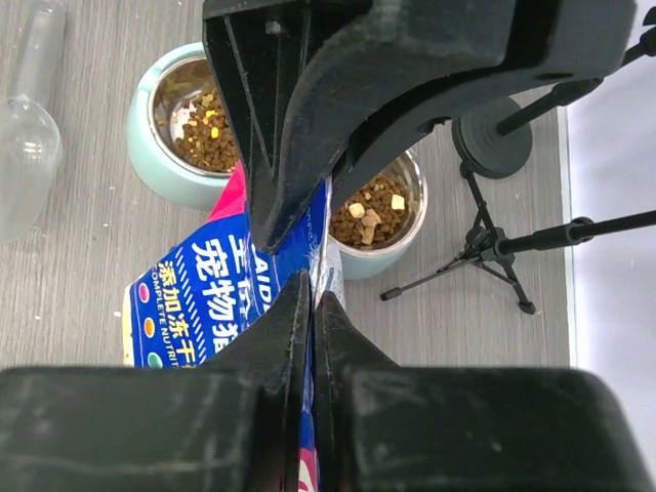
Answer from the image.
Does the surface at (555, 355) appear closer to the camera than the surface at (106, 145) in this picture?
1: Yes 2: No
=> 2: No
Does the surface at (321, 317) appear closer to the camera than the surface at (105, 130) in this picture?
1: No 2: Yes
=> 2: Yes
Does the surface at (13, 228) appear closer to the camera than the surface at (485, 135) in this picture?
1: Yes 2: No
=> 1: Yes
Range to the surface at (536, 271)?
1: 1.061 m 2: 0.546 m
=> 2: 0.546 m
how far between the surface at (555, 355) and the surface at (485, 135)
1: 0.278 m 2: 0.510 m 3: 0.152 m 4: 0.935 m
=> 1: 0.278 m
